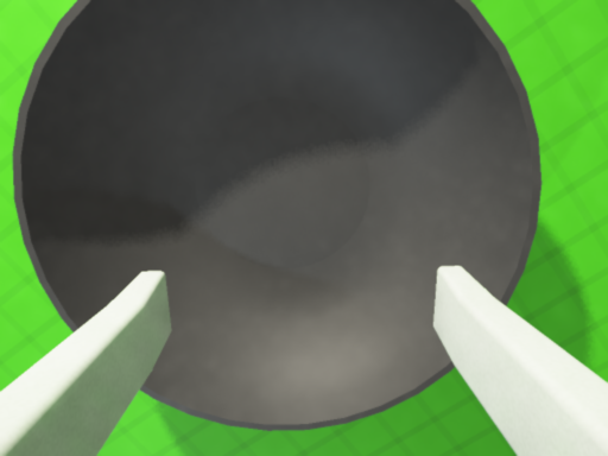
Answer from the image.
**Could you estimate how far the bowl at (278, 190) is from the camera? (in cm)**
21.5 centimetres

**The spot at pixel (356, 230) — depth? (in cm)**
22.0 centimetres

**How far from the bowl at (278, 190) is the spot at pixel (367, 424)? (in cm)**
13.4 centimetres

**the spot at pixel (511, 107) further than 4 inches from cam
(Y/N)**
Y

